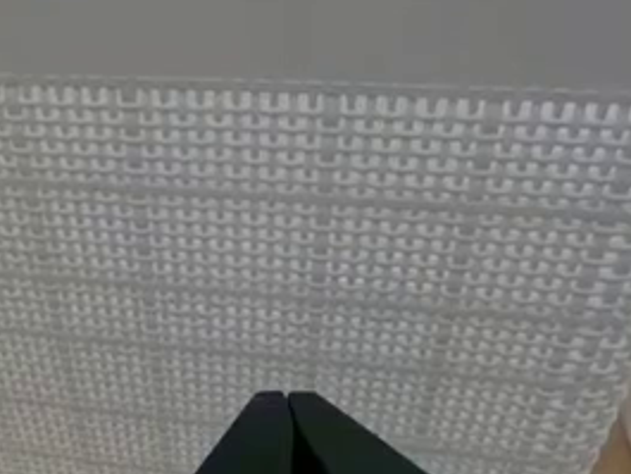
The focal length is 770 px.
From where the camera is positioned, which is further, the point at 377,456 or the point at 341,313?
the point at 341,313

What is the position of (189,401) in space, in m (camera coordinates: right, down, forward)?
(-0.034, 0.044, 0.201)

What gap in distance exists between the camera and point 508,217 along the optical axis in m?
0.163

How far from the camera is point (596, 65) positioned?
145mm

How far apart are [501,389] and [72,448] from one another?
122 millimetres

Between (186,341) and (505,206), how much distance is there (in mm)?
82

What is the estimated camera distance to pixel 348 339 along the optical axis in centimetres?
18.4

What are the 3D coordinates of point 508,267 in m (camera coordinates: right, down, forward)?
(0.040, 0.007, 0.169)

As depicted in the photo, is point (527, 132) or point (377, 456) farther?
point (527, 132)

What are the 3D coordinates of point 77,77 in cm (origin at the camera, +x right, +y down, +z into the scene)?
(-4.8, -3.2, 15.2)

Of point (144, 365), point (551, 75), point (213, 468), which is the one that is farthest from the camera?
point (144, 365)

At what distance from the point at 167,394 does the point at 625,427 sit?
22.8cm

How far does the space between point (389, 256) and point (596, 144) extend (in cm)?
4.5

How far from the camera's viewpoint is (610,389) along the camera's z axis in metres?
0.187

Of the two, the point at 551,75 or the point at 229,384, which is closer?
the point at 551,75

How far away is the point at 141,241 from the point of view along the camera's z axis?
0.174 m

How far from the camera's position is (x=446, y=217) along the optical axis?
0.164 meters

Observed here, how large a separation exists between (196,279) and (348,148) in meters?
0.049

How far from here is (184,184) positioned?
0.164 metres

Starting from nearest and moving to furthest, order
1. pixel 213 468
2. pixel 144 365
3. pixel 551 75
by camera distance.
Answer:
pixel 213 468, pixel 551 75, pixel 144 365

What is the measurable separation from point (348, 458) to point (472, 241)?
9.1 cm

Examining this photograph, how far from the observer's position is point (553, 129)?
0.497 ft

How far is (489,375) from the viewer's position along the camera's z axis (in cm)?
18.6
